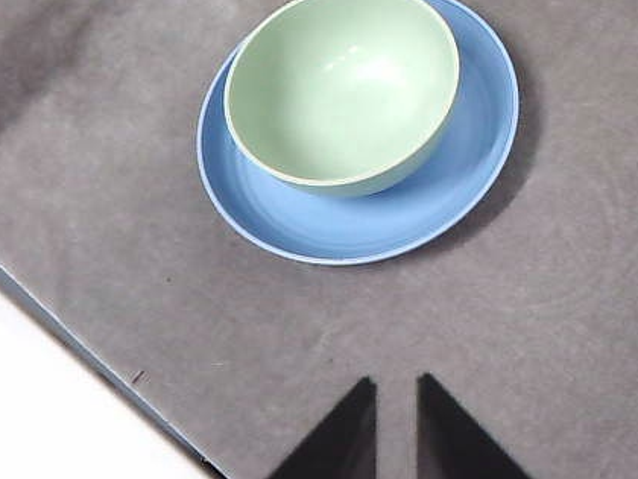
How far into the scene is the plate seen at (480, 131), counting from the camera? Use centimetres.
40.4 cm
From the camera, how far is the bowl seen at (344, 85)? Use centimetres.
44.1 cm
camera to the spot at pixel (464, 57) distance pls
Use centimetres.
42.8 cm
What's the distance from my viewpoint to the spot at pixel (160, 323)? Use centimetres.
42.4 cm
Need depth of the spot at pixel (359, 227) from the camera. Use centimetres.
40.3 cm
